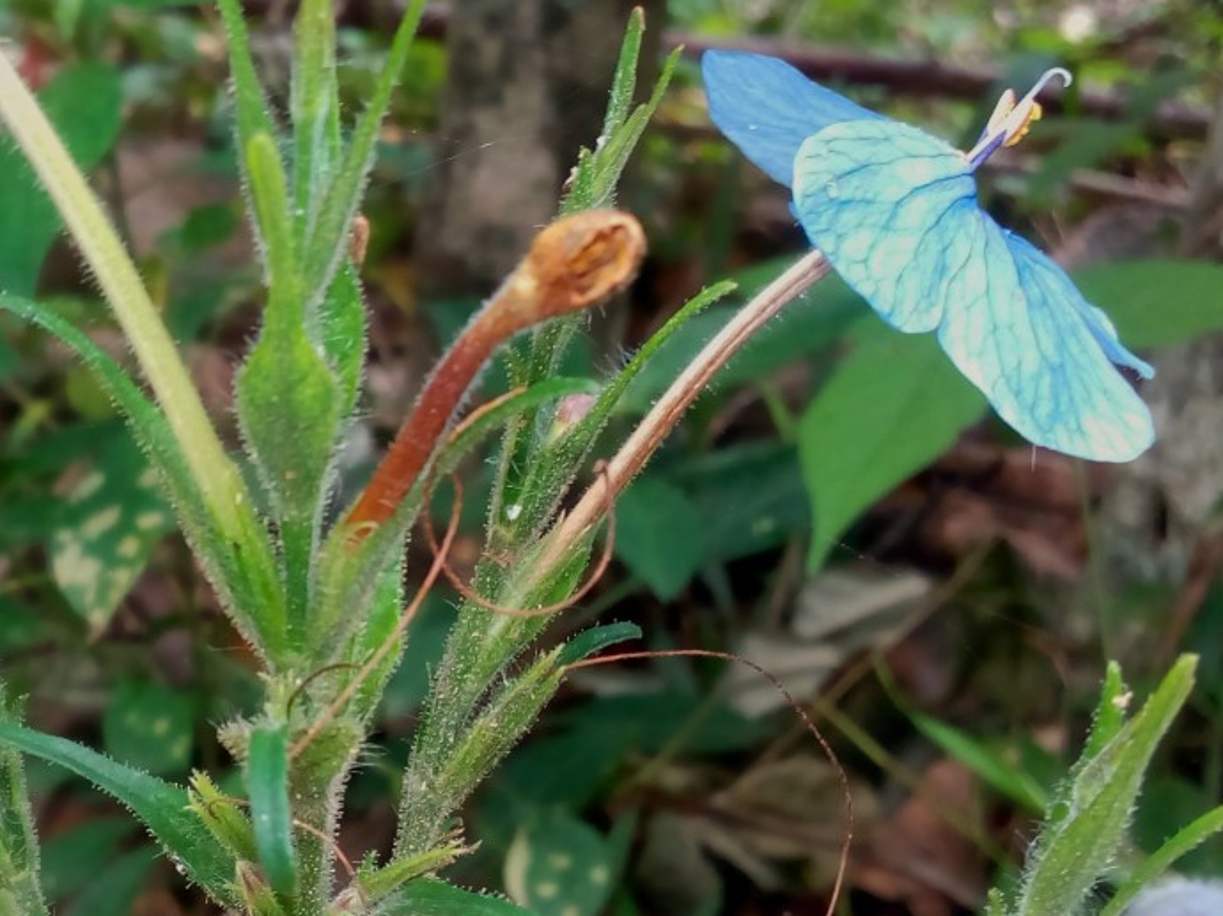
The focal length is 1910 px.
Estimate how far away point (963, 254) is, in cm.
8.8
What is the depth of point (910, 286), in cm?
8.5
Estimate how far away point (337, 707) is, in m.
0.085
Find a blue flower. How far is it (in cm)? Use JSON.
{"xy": [938, 250], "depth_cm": 8.7}
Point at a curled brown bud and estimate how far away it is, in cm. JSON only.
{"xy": [516, 307], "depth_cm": 7.8}
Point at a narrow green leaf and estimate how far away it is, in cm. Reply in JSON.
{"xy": [190, 507], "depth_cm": 8.5}
